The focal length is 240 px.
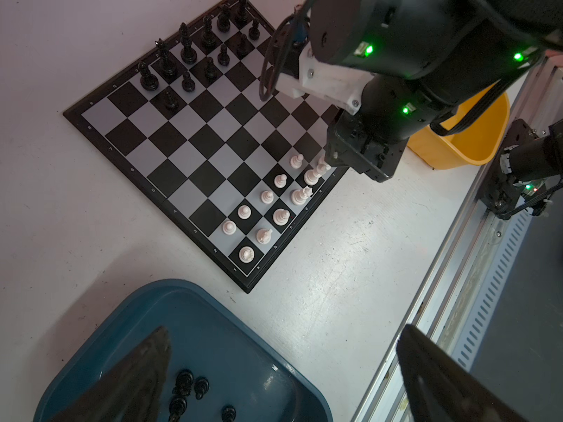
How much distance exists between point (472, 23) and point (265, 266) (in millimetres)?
259

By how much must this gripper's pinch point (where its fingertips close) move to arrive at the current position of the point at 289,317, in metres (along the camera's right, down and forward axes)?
(0.011, 0.080, 0.214)

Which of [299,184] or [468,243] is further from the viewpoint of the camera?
[468,243]

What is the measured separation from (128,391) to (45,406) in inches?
7.89

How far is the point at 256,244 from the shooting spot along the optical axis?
0.29 metres

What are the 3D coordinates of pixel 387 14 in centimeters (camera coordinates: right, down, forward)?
(4.7, -8.1, 10.3)

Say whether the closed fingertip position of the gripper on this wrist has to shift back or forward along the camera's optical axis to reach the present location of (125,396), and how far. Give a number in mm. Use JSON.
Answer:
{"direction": "back", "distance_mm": 22}

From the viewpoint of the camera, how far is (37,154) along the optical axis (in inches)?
10.44

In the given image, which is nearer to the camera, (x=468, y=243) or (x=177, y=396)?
(x=177, y=396)

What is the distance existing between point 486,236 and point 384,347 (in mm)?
260

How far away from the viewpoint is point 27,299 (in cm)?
24.6

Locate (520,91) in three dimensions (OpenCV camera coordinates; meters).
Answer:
(0.495, -0.230, 0.484)

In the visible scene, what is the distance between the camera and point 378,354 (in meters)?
0.33

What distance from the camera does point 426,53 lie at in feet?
0.39

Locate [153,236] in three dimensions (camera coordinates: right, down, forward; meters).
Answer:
(-0.153, 0.028, 0.282)

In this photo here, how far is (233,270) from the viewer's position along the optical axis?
0.28 metres

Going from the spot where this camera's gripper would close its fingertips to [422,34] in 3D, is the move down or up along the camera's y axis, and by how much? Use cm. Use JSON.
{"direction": "up", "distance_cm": 12.8}

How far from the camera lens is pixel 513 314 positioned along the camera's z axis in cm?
39.5

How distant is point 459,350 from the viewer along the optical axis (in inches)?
14.21

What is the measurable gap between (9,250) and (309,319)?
13.48 inches

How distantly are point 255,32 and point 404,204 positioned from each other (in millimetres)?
328

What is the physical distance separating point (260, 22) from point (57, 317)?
42.6cm

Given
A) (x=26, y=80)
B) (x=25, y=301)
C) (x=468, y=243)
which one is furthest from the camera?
(x=468, y=243)

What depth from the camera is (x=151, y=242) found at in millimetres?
280

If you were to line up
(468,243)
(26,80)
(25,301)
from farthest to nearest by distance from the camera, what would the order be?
(468,243), (26,80), (25,301)

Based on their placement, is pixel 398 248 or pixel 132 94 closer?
pixel 132 94

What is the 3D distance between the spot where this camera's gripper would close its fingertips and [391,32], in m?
0.14
